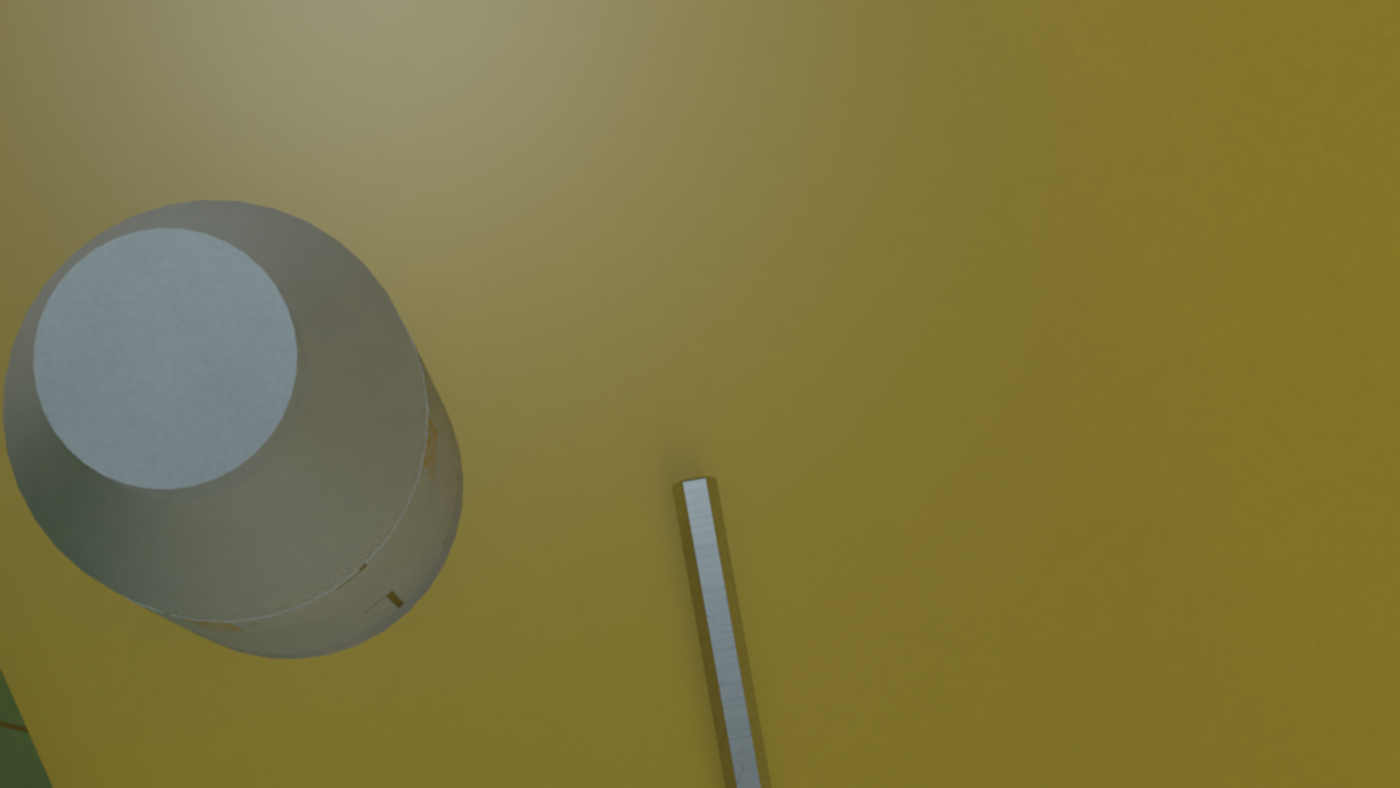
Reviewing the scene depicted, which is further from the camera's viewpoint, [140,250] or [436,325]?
[436,325]

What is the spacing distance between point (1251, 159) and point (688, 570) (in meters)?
0.107

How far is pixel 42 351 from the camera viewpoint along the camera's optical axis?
0.454m

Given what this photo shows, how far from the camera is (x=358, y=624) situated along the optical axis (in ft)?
1.870

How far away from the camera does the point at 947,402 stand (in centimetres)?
60.5

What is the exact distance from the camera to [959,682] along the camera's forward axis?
600 mm

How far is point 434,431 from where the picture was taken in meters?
0.529

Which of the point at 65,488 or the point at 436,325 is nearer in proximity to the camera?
the point at 65,488

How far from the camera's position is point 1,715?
578 mm

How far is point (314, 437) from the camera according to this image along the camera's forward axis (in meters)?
0.476

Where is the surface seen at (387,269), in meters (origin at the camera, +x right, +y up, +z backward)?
(-0.048, 0.019, -0.607)

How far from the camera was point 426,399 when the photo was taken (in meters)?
0.514

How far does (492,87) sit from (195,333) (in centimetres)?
16.3

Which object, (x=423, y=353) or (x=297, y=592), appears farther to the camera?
(x=423, y=353)

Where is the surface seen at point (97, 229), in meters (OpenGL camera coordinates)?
(-0.092, 0.025, -0.607)

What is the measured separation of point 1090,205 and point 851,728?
0.088m

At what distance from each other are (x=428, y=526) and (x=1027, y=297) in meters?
0.108
